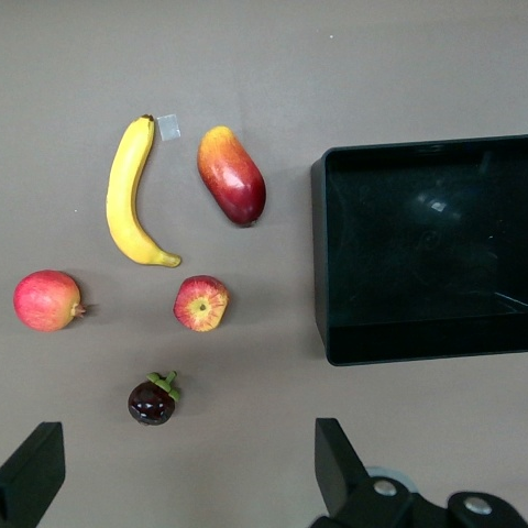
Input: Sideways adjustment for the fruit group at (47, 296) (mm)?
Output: 197 millimetres to the left
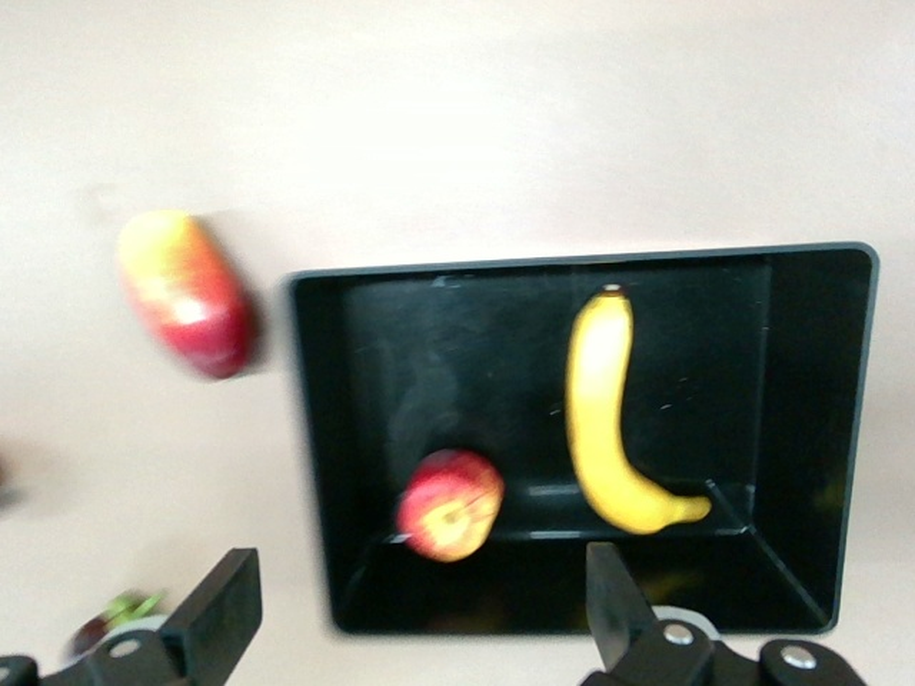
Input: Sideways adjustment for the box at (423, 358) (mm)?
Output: 19 millimetres to the left
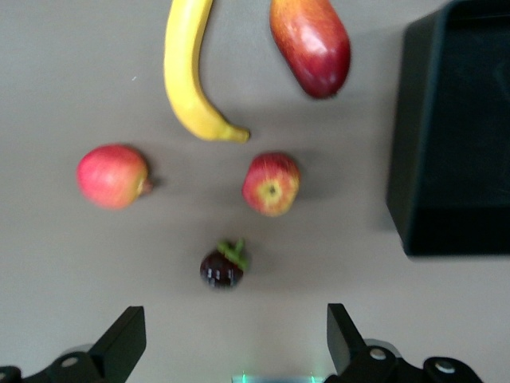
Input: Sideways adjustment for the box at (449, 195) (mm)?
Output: 260 millimetres to the right
